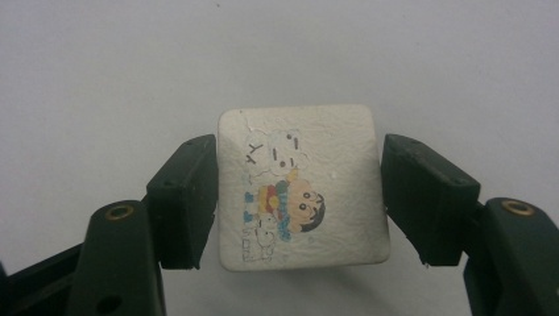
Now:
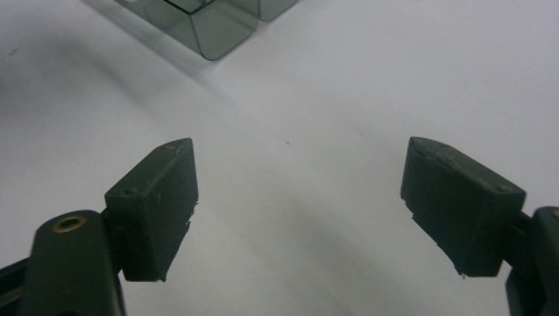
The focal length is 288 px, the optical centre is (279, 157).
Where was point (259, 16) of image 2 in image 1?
out of view
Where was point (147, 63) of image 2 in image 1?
out of view
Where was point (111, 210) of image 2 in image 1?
on the gripper
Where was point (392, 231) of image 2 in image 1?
[320, 77]
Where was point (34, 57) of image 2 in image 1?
out of view
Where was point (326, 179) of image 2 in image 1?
[256, 36]
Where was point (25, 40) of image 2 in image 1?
out of view
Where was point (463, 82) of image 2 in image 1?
out of view
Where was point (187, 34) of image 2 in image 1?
out of view
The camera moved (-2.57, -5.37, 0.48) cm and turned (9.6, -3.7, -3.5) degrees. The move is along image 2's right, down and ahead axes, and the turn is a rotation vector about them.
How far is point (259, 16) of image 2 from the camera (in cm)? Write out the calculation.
Same point in image 1: out of view, so can't triangulate
Estimated depth ≈ 22.5 cm
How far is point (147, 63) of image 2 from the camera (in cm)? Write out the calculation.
Same point in image 1: out of view, so can't triangulate
Estimated depth ≈ 21.8 cm
